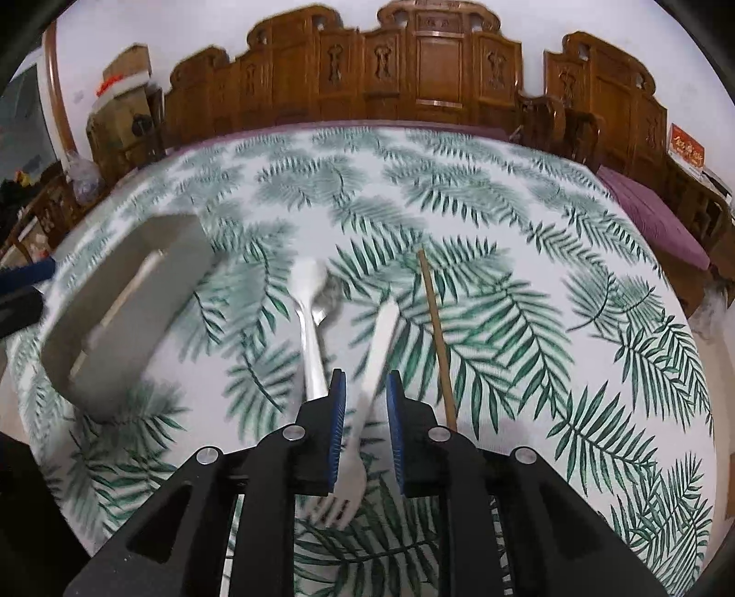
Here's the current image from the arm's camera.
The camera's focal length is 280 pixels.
Nearer to camera: the wooden chopstick located at (437, 331), or point (431, 158)? -> wooden chopstick located at (437, 331)
Which is closer: point (124, 266), the white spoon located at (308, 294)? -> white spoon located at (308, 294)
How far apart, point to point, are the wooden chopstick located at (437, 331) and the white spoon located at (308, 294)? In millimeters, please. Digits only. -> 90
Determine whether the white fork located at (378, 342) is positioned farther from the camera than point (301, 71). -> no
